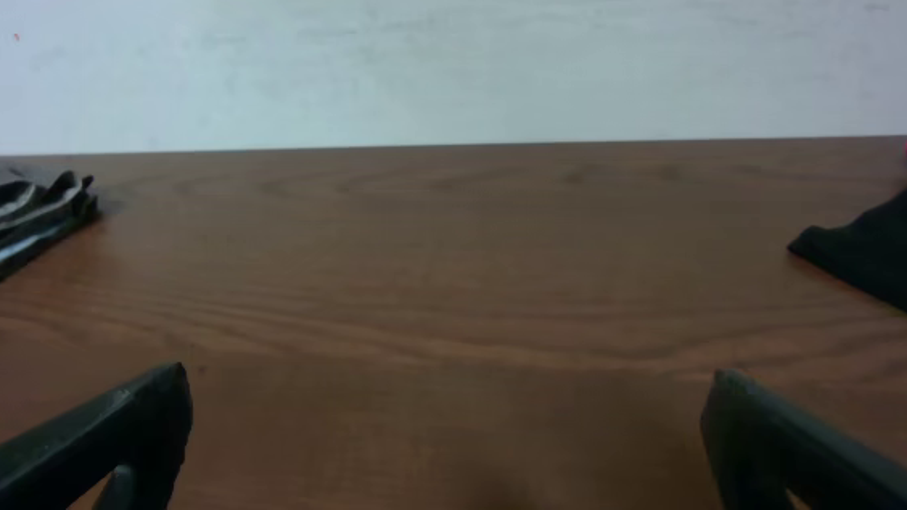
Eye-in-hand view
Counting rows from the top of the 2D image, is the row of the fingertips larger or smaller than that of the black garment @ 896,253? Larger.
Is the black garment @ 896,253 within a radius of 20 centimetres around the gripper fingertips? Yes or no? No.
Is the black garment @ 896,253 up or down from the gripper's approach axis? Down.
